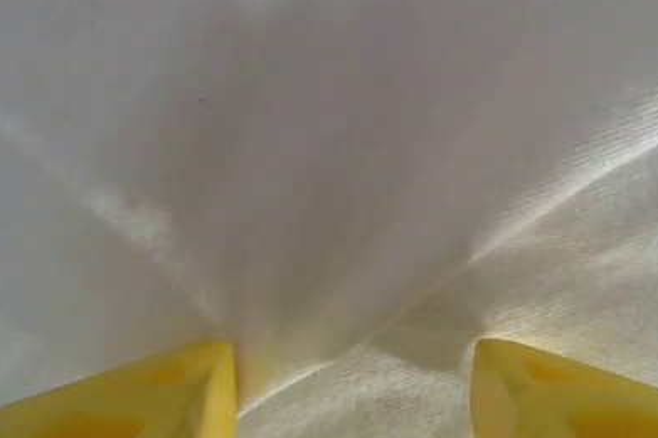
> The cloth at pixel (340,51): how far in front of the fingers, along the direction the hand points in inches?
0.7 inches from the fingertips.
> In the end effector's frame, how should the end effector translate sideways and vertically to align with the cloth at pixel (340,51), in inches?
Move the gripper 0.1 inches to the left and 1.6 inches up.
